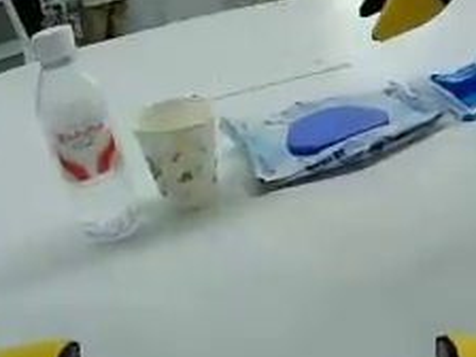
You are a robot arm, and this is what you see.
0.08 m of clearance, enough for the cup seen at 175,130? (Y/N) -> Y
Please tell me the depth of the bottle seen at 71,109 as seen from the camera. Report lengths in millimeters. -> The z-distance from the camera to the bottle seen at 71,109 is 301 mm.
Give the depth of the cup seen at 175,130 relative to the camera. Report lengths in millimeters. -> The cup seen at 175,130 is at a depth of 344 mm.
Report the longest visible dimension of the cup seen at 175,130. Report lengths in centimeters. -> Taking its longest dimension, the cup seen at 175,130 measures about 9.1 cm.
